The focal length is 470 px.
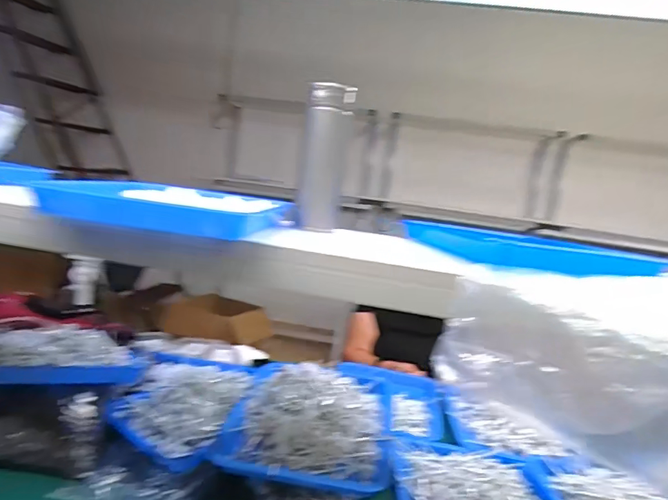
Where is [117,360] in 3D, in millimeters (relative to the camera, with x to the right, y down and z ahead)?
(-392, 200, 854)

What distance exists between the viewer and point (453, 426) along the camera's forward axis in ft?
3.244

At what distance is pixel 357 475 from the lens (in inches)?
25.81

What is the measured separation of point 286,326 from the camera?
8.646ft

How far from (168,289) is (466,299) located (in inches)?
99.67

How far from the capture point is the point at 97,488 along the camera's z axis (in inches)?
26.58

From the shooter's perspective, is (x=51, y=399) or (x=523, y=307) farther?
(x=51, y=399)

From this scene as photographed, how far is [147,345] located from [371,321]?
68.6cm

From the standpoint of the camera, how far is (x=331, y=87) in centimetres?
65.8

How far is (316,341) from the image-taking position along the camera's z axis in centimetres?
266.2

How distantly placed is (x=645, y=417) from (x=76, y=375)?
2.564 feet

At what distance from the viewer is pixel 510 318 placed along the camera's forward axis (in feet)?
1.449

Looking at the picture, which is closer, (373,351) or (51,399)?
(51,399)

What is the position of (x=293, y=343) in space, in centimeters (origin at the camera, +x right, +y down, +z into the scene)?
(-22.6, 52.3, 265.4)

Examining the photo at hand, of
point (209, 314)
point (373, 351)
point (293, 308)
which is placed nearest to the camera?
point (373, 351)

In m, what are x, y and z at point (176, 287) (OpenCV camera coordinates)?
(-0.936, 0.224, 2.810)

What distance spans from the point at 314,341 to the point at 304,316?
162mm

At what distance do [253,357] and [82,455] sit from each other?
0.522 m

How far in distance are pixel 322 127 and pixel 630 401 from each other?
0.487 meters

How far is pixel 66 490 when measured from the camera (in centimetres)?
66.5

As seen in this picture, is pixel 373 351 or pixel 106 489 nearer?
pixel 106 489

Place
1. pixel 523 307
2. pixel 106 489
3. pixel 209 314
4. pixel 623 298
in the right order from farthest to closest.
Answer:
pixel 209 314 > pixel 106 489 > pixel 623 298 > pixel 523 307

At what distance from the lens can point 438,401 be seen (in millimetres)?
1018
